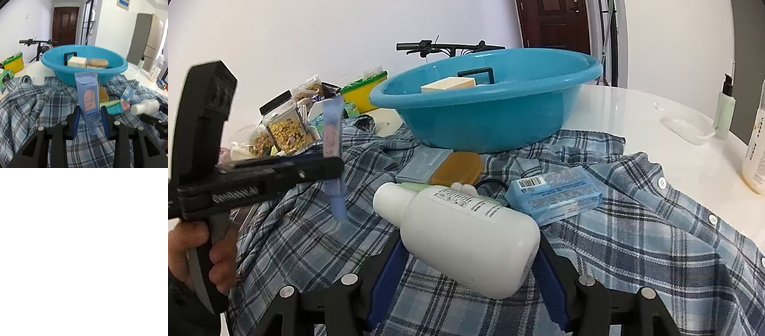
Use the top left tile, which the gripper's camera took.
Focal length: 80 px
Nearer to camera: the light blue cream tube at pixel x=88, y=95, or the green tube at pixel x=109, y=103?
the light blue cream tube
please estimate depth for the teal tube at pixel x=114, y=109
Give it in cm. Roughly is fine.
around 19 cm
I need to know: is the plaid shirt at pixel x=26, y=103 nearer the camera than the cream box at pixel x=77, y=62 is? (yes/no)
yes
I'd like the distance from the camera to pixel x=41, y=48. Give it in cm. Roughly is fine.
around 72 cm
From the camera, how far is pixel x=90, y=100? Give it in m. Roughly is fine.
around 0.11 m
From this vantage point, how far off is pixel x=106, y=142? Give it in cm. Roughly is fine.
around 14 cm
